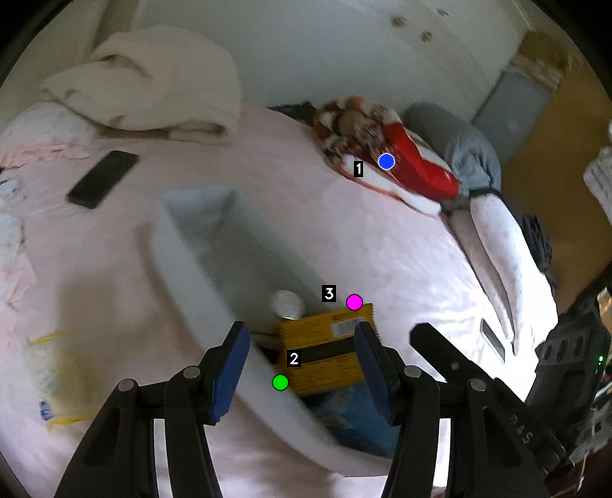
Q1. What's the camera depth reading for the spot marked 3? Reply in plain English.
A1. Along the camera's viewing axis, the spot marked 3 is 36.9 cm out.

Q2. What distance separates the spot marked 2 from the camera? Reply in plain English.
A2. The scene depth at the spot marked 2 is 14.2 cm.

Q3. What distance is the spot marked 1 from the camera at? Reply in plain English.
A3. The z-distance from the camera to the spot marked 1 is 58.2 cm.

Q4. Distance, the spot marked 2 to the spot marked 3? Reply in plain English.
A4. Between the spot marked 2 and the spot marked 3, the distance is 24.8 cm.

